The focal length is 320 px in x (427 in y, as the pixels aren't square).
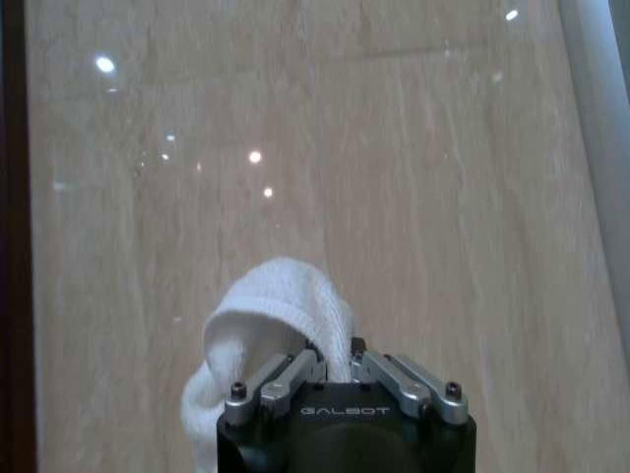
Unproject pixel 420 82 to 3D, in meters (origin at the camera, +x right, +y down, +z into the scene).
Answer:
(0.099, -0.117, 0.308)

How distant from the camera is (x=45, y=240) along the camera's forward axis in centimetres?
29.2

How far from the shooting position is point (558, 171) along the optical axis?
1.009 feet

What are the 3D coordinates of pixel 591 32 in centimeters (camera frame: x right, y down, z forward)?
(26.9, -15.7, 31.3)

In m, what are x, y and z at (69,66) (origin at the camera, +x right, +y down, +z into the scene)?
(-0.241, -0.128, 0.305)

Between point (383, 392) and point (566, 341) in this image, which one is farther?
point (566, 341)

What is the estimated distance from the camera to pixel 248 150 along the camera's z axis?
0.964 ft

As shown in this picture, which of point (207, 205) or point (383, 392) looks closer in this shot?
point (383, 392)

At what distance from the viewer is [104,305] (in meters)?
0.28

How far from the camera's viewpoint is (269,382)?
13.5 centimetres

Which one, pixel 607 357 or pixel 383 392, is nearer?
pixel 383 392

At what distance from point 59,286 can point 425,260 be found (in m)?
0.33

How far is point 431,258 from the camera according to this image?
0.29 meters

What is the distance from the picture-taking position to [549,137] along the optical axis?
310 millimetres

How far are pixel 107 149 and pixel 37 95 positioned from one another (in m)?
0.09

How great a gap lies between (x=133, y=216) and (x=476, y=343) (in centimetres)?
32.2

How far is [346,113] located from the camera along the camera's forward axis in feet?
0.99

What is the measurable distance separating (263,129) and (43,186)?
0.694 ft

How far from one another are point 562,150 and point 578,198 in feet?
0.12

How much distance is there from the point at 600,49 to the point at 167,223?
43.2 cm

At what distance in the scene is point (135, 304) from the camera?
0.28 m
